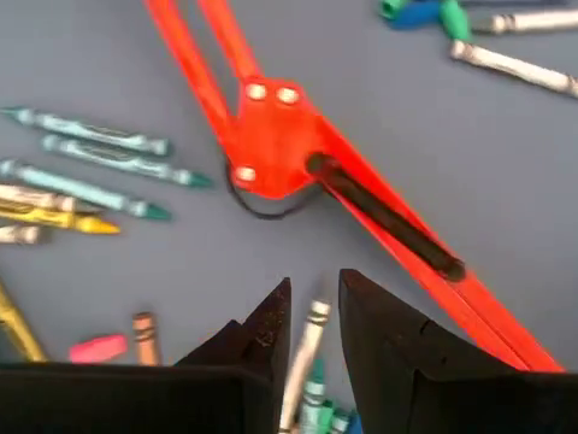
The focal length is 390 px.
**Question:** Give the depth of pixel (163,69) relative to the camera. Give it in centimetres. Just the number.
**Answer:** 20.6

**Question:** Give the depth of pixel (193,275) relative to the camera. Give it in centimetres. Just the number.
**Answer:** 20.1

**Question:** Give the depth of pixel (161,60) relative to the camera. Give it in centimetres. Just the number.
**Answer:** 20.7

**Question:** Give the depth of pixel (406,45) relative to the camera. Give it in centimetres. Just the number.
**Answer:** 22.1

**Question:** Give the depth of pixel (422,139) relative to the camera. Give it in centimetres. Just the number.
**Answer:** 21.9

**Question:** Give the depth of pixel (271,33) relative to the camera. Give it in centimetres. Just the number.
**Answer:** 21.4

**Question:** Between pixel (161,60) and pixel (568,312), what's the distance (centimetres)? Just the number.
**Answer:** 26.1

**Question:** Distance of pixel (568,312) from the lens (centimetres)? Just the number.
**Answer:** 22.0

